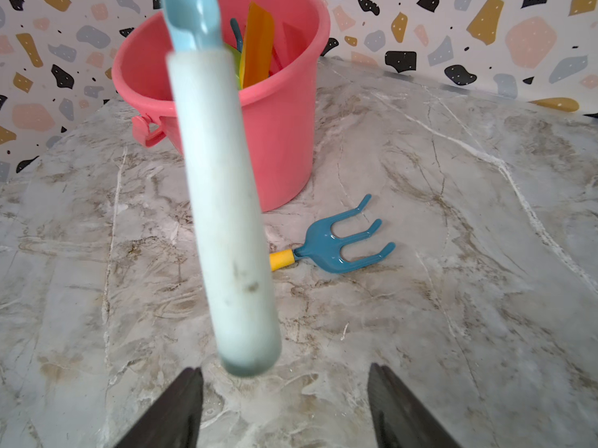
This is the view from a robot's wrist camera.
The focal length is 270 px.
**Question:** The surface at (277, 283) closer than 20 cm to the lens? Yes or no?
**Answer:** no

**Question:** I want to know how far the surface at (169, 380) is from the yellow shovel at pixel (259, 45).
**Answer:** 34.3 cm

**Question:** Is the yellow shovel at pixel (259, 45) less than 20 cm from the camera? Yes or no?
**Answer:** no

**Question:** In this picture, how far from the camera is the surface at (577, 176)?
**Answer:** 34.1 cm

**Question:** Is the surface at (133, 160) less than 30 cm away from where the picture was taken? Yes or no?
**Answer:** no

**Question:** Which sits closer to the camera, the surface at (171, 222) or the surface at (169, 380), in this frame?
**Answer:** the surface at (169, 380)

